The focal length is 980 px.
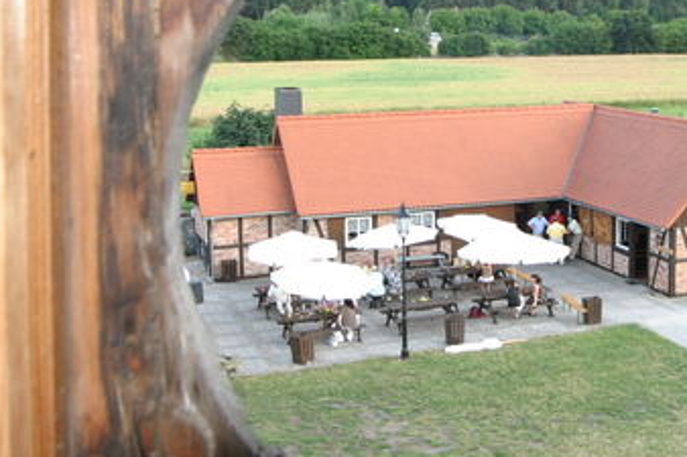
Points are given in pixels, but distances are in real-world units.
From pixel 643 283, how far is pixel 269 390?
10.7 meters

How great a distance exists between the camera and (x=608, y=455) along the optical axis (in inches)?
532

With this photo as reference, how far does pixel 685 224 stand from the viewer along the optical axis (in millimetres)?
21848

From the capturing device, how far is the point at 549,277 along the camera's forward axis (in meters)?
24.2

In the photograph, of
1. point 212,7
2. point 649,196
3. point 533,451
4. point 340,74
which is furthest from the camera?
point 340,74

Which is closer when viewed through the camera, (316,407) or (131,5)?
(131,5)

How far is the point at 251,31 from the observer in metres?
47.0

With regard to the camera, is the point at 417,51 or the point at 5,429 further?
the point at 417,51

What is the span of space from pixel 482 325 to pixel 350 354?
2892mm

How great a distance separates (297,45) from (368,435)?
36.0 metres

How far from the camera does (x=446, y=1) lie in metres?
50.9

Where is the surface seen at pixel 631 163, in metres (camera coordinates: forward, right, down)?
(23.94, 7.27, -1.62)

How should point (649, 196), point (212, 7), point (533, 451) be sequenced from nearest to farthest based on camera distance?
point (212, 7)
point (533, 451)
point (649, 196)

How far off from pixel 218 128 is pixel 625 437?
26350 mm

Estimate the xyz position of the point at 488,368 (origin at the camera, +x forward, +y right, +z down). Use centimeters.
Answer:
(1722, 258, 245)

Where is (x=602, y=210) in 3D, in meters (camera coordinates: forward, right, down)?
(24.05, 6.53, -0.44)

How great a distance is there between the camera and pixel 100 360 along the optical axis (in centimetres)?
139

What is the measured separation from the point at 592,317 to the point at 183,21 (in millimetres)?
19226

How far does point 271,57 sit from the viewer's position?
1870 inches

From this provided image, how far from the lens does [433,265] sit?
21904 millimetres

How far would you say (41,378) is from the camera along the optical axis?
1357 millimetres

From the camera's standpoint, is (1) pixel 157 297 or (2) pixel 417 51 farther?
(2) pixel 417 51

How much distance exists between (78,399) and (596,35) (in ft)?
159
